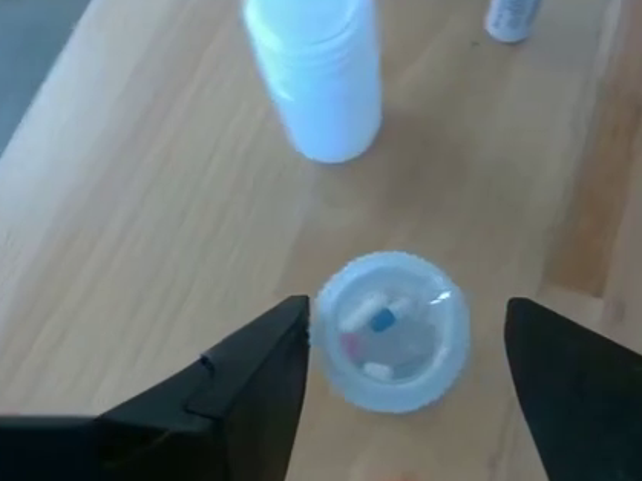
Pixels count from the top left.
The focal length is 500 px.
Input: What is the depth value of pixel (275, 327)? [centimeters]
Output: It's roughly 8.8 centimetres from the lens.
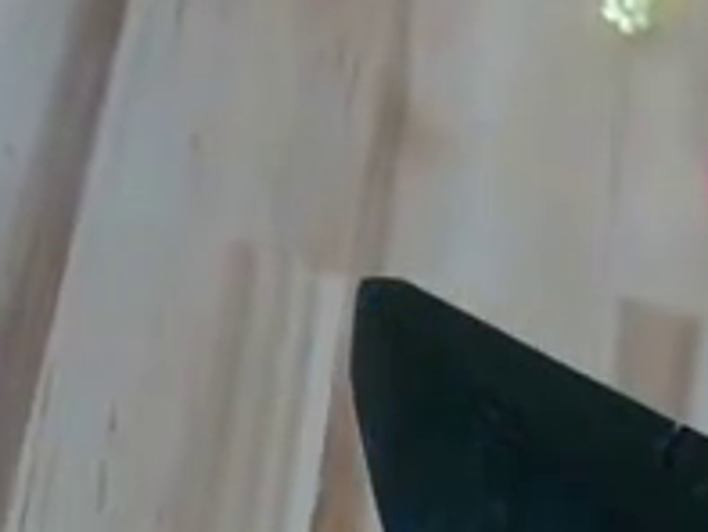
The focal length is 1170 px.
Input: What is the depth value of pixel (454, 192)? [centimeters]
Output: It's roughly 40.1 centimetres from the lens.
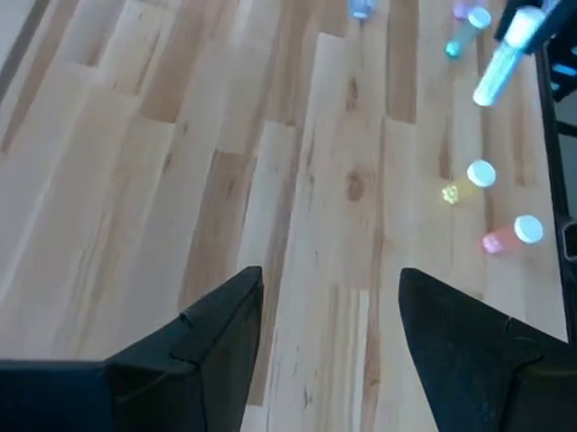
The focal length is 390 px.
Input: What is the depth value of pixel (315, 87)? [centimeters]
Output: It's roughly 45.4 centimetres from the lens.
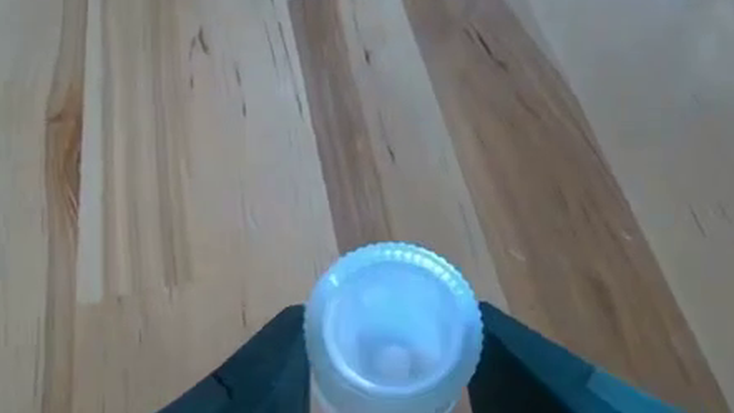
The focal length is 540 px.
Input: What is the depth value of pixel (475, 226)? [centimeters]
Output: It's roughly 16.7 centimetres from the lens.
